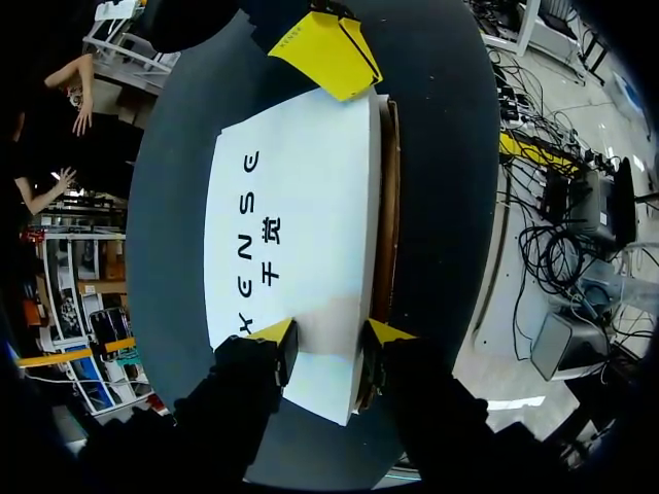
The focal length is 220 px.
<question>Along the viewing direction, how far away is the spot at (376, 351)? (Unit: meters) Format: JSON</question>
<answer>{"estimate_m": 0.080}</answer>
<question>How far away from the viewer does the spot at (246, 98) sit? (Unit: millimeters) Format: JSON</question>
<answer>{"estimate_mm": 192}</answer>
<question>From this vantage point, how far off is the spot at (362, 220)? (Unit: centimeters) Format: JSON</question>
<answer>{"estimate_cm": 8.6}</answer>
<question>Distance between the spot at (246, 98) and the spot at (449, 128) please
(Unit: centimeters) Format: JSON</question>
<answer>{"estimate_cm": 20.8}</answer>
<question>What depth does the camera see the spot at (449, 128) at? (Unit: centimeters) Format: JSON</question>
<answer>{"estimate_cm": 12.3}</answer>
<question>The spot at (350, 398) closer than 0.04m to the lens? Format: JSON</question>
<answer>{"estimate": false}</answer>
